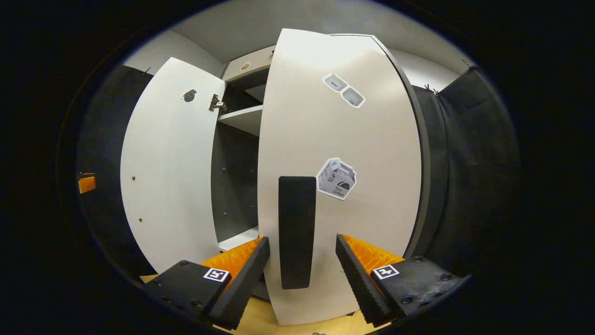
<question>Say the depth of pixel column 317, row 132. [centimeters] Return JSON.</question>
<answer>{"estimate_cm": 16.4}</answer>
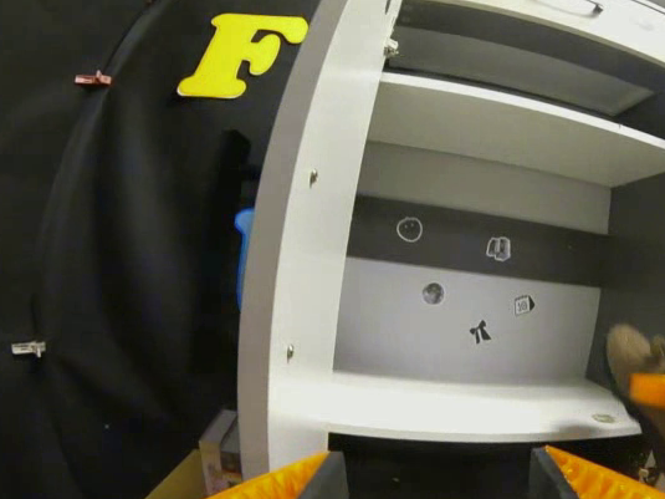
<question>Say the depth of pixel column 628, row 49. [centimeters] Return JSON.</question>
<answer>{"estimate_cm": 39.8}</answer>
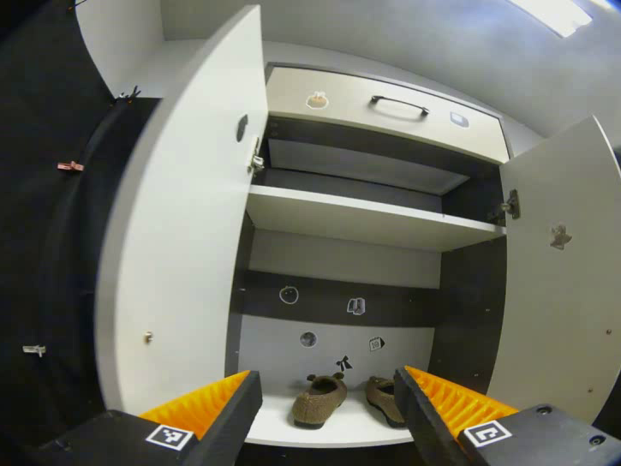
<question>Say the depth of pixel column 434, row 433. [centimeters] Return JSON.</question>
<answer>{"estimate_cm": 6.6}</answer>
